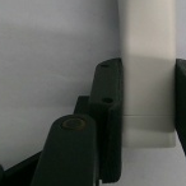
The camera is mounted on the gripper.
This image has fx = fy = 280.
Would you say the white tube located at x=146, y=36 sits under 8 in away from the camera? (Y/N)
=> Y
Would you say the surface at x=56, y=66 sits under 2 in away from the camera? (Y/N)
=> N
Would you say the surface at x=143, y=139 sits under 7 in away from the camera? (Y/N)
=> Y
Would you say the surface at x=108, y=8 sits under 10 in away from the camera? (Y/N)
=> Y
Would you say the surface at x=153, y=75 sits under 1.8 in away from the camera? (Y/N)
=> N
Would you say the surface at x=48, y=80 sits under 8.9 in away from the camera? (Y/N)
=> Y
